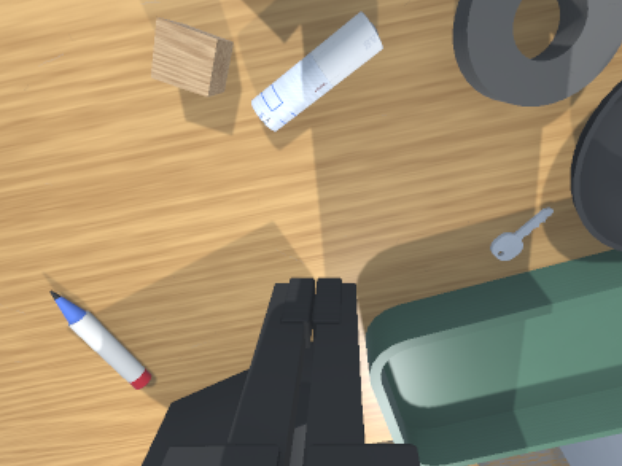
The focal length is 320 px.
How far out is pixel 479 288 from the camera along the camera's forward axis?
208 mm

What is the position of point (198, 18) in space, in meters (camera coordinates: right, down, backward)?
(-0.051, -0.101, -0.150)

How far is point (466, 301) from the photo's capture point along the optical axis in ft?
0.669

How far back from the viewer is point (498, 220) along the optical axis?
0.188m

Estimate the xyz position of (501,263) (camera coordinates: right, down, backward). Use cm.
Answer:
(12.7, 1.9, -20.3)

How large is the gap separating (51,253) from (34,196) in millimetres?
38

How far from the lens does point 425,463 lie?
0.855ft

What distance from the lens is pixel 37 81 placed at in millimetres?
171

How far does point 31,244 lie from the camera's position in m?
0.219

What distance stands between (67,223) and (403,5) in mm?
221

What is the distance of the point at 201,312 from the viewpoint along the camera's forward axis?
9.36 inches

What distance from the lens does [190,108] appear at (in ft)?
0.560
